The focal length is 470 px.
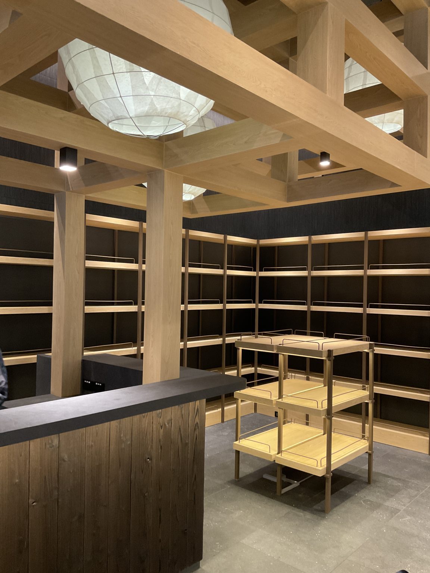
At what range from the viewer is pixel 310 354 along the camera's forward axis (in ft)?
11.6

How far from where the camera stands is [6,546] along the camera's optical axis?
5.79 ft

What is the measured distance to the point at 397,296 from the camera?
5.32m

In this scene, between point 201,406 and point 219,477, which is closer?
point 201,406

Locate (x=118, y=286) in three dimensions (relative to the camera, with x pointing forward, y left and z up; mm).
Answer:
(4918, 1015, -2)

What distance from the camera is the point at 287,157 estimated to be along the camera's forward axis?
3061 millimetres

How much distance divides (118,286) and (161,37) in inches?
162

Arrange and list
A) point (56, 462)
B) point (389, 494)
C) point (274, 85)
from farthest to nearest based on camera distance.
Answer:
point (389, 494), point (56, 462), point (274, 85)

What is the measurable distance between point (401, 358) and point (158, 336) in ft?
12.3

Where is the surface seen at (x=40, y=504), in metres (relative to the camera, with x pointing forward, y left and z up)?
(1.86, 0.69, -0.86)

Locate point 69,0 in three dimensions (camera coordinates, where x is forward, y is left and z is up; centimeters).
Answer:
(81, 25, 49)

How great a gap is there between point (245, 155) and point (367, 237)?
3.47 metres

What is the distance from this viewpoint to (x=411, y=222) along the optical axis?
5.12m

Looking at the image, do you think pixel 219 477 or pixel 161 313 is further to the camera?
pixel 219 477

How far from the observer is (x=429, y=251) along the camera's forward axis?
5.03 metres

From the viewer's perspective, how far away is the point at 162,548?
92.6 inches

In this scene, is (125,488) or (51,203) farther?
(51,203)

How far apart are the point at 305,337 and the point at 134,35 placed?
3703mm

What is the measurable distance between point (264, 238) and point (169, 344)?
428cm

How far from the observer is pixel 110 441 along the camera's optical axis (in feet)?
6.91

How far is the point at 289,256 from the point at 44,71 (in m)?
3.59

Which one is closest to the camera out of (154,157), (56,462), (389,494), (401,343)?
(56,462)

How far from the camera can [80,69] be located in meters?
1.32
